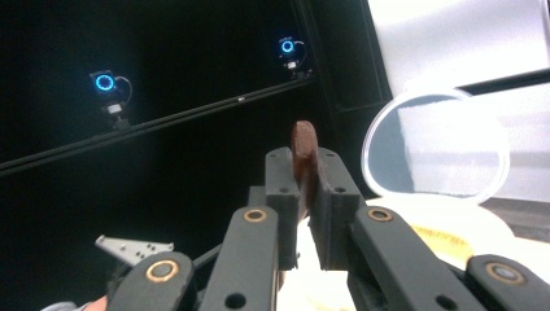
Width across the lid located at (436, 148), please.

The span of the lid located at (436, 148) from edge to edge is 113 millimetres.

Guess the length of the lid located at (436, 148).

The object referred to as the lid located at (436, 148) is roughly 158 millimetres long.

